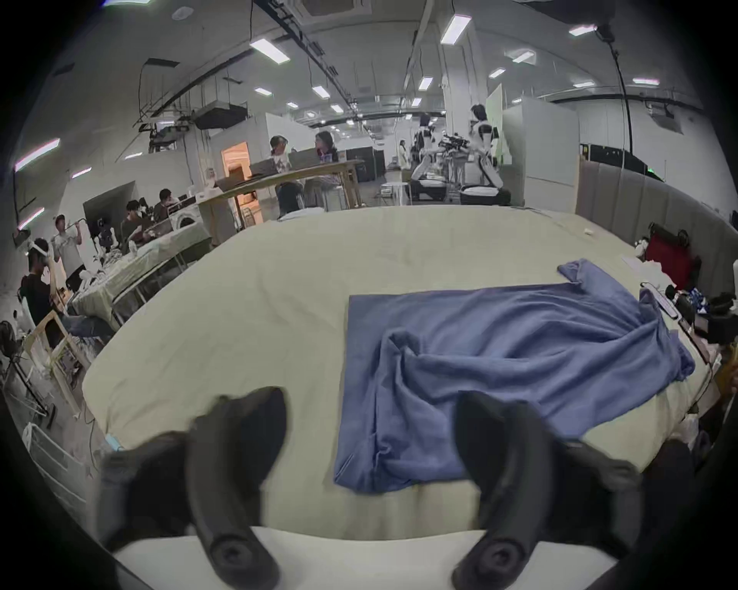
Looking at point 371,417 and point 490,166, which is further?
point 490,166

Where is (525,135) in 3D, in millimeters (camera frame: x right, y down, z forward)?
(2090, -2156, 1917)

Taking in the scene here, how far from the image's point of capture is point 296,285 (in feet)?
1.485

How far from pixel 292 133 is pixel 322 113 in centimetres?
140.6

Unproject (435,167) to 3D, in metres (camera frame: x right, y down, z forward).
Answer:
(1.131, -2.213, 3.268)

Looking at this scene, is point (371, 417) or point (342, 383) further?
point (342, 383)

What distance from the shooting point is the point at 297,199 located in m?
2.411

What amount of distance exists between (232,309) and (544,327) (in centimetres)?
55.9

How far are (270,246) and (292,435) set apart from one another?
27.09 inches

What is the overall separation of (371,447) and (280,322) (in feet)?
0.849

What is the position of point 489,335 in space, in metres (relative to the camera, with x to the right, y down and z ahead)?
(0.160, 0.053, 0.263)

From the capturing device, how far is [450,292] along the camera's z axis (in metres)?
0.358

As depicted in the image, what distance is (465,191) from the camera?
8.590 ft

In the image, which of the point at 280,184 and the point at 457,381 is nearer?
the point at 457,381

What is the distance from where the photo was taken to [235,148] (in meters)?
5.194

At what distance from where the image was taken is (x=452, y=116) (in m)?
4.019

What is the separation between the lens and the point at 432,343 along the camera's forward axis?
0.892ft

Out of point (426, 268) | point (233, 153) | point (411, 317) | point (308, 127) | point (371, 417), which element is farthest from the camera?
point (308, 127)

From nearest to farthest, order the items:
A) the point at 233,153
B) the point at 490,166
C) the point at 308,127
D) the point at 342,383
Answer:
the point at 342,383 < the point at 490,166 < the point at 233,153 < the point at 308,127

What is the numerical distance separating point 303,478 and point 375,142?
29.092ft

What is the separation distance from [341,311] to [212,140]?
8691 mm

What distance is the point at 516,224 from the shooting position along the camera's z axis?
0.689m

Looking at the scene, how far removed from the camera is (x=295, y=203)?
241.1 centimetres
